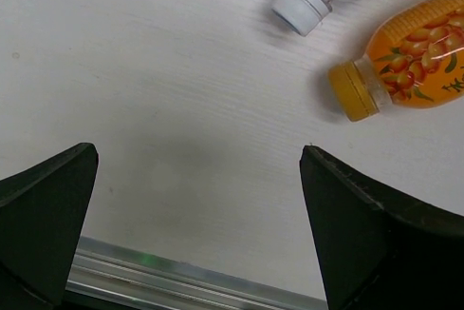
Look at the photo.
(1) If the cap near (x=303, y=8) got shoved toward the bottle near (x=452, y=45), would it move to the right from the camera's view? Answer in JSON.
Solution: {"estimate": "yes"}
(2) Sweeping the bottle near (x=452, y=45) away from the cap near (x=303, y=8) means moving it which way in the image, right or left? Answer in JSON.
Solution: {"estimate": "right"}
